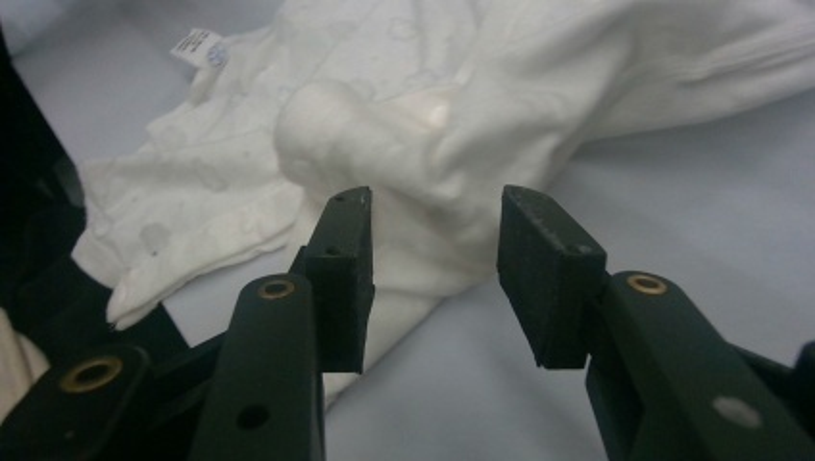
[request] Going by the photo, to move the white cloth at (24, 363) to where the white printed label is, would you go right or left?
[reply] right
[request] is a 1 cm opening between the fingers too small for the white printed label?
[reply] yes
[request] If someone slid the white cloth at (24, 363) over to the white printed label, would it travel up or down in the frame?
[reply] up
